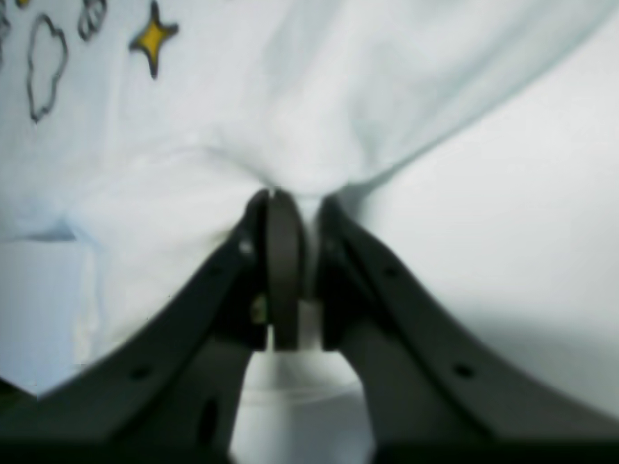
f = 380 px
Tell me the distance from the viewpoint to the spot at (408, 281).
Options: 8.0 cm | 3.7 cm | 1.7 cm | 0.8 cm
8.0 cm
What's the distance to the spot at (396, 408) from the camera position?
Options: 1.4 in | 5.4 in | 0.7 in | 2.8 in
2.8 in
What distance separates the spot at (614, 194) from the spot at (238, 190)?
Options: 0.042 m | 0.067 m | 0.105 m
0.105 m
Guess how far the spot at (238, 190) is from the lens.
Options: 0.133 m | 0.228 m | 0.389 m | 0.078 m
0.133 m
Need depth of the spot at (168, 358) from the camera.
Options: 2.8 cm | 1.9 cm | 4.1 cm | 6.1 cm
6.1 cm
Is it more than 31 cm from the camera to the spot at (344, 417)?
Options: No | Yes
No
